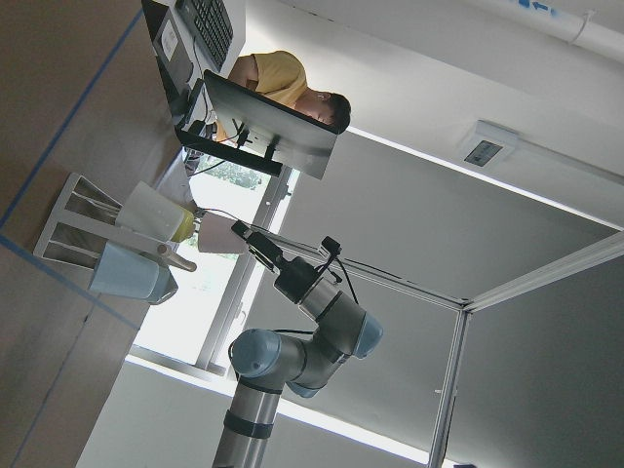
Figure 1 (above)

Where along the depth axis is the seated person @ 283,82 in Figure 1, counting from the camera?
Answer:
roughly 2.05 m
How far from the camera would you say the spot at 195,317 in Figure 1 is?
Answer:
roughly 2.69 m
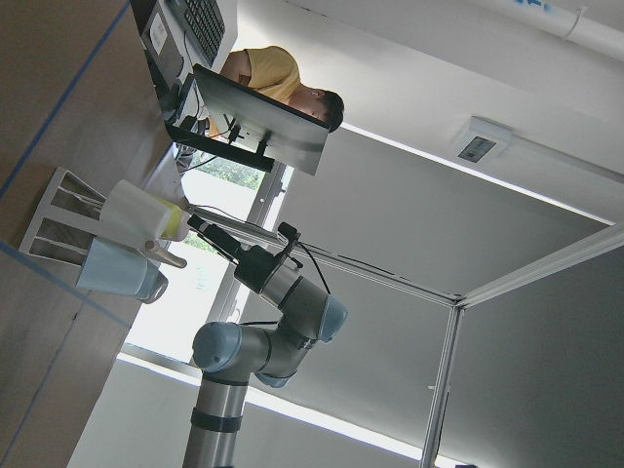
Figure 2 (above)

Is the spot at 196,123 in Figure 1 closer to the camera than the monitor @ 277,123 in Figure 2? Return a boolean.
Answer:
false
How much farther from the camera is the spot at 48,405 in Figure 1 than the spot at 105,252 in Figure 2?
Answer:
0.21 m
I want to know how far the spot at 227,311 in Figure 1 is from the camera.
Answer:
roughly 2.68 m
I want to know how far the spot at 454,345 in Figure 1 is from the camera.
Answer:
roughly 1.37 m
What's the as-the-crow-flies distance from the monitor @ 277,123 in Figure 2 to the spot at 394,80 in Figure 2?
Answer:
roughly 1.57 m
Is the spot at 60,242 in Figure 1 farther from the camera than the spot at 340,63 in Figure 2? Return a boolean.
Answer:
false
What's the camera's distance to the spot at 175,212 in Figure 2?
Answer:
roughly 0.75 m
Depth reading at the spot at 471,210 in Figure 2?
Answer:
roughly 2.91 m
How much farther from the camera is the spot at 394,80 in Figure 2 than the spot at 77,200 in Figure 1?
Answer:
1.72 m
